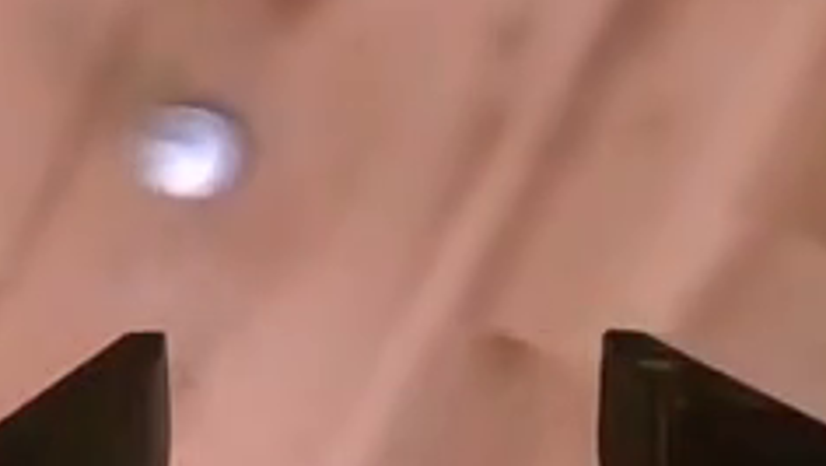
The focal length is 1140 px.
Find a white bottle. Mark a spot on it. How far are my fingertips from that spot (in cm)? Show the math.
Where the fingertips would meet: pixel (393, 376), depth ≈ 10.9 cm
White bottle: pixel (187, 152), depth ≈ 21.2 cm
Forward = object depth - fingertip depth = 21.2 - 10.9 = 10.3 cm
Right of the fingertips ≈ -2.9 cm
Down from the fingertips ≈ -2.4 cm
Total distance = sqrt(forward^2 + right^2 + down^2) = sqrt(10.3^2 + (-2.9)^2 + (-2.4)^2) = 11.0 cm
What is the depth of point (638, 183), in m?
0.25
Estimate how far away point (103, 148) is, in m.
0.26
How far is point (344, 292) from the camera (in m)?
0.25
